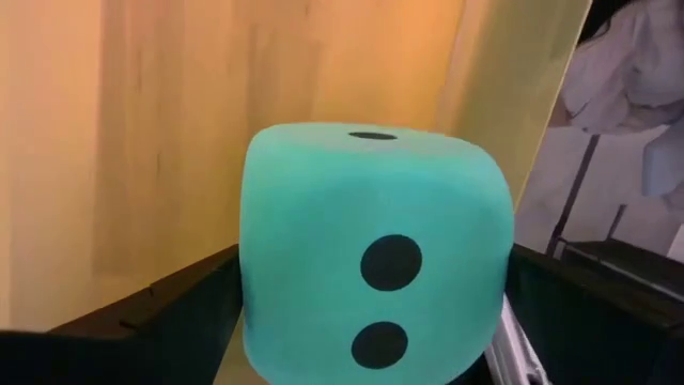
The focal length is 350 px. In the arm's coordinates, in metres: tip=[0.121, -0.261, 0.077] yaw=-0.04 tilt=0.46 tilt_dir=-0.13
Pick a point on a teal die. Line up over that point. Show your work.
Teal die: at (369, 251)
Where the gripper would land: (377, 256)
Gap right in the image ≈ -0.012 m
Gap up in the image ≈ 0.013 m
Image right, in the arm's axes = (cos(yaw), sin(yaw)) = (cos(-0.04), sin(-0.04)) = (0.999, -0.040)
Image up, in the arm's axes = (-sin(yaw), cos(yaw)) = (0.040, 0.999)
Move = gap right × image right + gap up × image up = -0.012 × (0.999, -0.040) + 0.013 × (0.040, 0.999) = (-0.011, 0.013) m
New position = tip + move = (0.121, -0.261) + (-0.011, 0.013) = (0.110, -0.248) m
Length of the move = √((-0.011)² + 0.013²) = 0.017 m
Already lined up (within 0.02 m)? 0.017 < 0.02, so yes
